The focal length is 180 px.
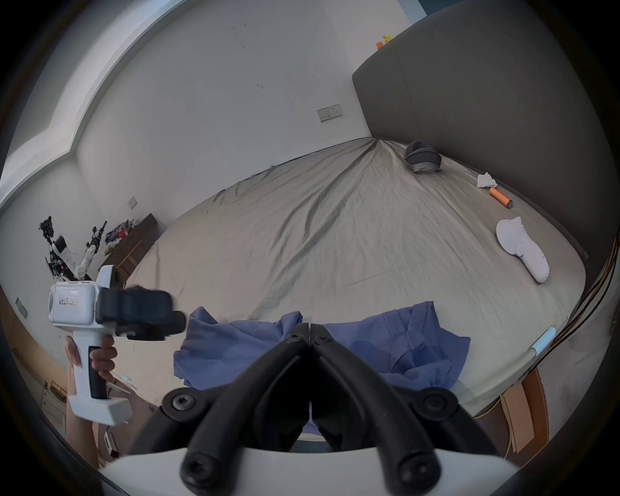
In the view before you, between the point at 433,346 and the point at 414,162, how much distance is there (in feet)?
1.640

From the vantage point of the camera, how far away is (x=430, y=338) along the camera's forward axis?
155 millimetres

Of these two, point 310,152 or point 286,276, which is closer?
point 286,276

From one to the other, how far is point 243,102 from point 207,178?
2.298ft

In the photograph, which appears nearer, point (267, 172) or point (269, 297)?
point (269, 297)

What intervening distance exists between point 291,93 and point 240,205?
0.929m

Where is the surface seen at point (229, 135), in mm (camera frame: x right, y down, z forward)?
(-625, -870, 1154)

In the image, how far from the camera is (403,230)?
31.7 cm

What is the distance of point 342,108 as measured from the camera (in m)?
1.069

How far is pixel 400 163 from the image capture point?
56.1cm

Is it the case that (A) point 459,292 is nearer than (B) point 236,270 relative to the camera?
Yes

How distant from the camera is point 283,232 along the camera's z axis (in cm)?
47.4

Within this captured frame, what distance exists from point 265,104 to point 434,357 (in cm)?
153.1

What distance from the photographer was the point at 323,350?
0.243 ft

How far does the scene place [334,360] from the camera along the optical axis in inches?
2.64

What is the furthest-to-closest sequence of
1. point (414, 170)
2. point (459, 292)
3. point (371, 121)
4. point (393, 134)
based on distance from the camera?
point (371, 121) → point (393, 134) → point (414, 170) → point (459, 292)

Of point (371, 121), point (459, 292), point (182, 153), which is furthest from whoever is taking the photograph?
point (182, 153)

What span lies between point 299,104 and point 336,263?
1.294m

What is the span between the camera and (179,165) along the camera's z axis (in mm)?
1239

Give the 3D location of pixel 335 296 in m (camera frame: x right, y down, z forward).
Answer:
(0.038, 0.074, 0.271)

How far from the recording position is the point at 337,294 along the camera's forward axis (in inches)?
10.73

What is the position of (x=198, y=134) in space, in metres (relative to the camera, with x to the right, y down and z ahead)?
(-0.896, -0.918, 1.106)

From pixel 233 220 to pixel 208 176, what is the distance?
0.972 metres
